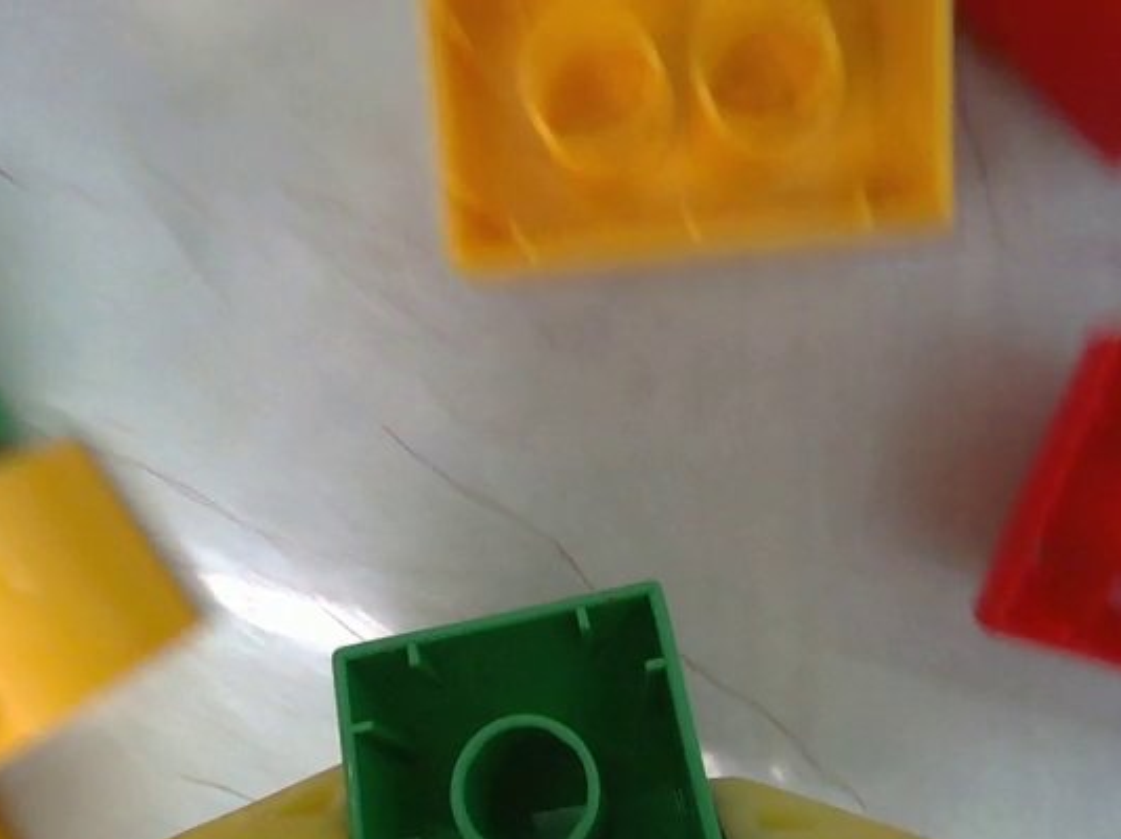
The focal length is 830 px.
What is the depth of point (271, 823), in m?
0.077
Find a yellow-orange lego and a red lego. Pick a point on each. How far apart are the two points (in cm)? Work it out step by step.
Yellow-orange lego: at (618, 131), depth ≈ 8.0 cm
Red lego: at (1107, 567), depth ≈ 8.3 cm
Difference in the image plane ≈ 6.5 cm
Depth difference = 8.3 - 8.0 = 0.3 cm
Distance = √(difference in the image plane² + depth difference²) = √(6.5² + 0.3²) = 6.5 cm
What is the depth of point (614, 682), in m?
0.088
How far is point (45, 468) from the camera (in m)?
0.106
